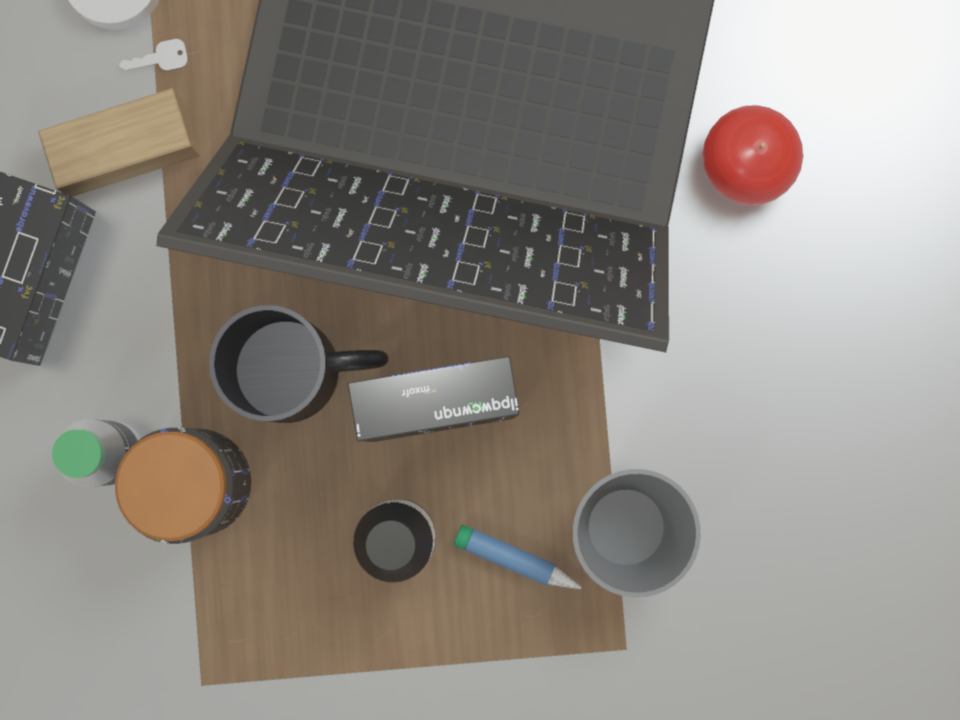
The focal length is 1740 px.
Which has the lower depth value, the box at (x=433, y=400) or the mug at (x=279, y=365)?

box

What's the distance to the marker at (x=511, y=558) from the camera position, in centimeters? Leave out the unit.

116.1

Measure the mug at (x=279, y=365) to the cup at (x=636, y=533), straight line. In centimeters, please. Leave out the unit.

26.6

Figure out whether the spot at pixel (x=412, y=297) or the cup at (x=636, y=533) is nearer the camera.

spot at pixel (x=412, y=297)

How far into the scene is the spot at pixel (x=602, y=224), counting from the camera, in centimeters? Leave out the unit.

115.5

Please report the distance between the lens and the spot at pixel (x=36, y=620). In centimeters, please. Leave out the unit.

117.4

